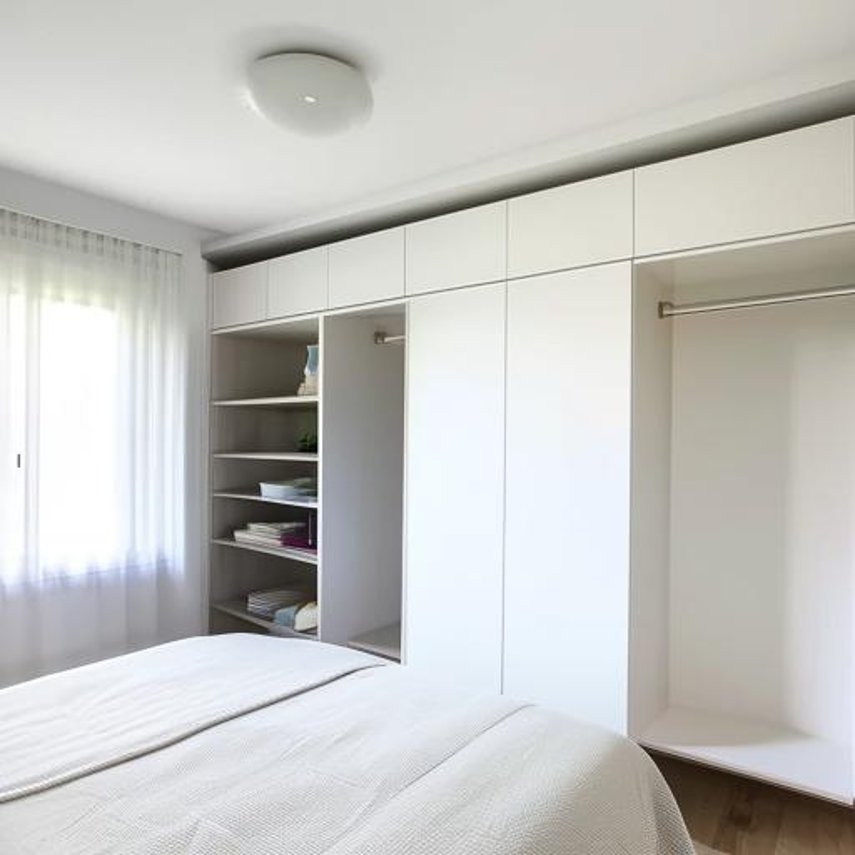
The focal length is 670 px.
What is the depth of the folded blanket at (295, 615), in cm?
346.1
